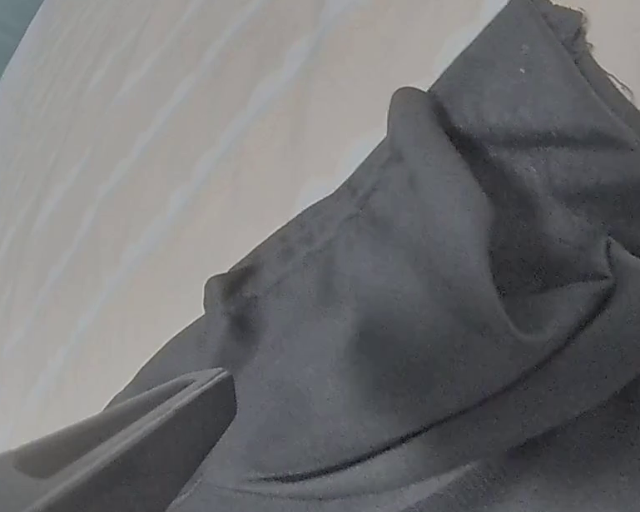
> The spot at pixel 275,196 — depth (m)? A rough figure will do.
0.20
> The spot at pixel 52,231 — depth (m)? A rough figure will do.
0.41
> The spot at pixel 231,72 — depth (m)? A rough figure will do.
0.24
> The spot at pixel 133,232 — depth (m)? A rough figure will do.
0.28
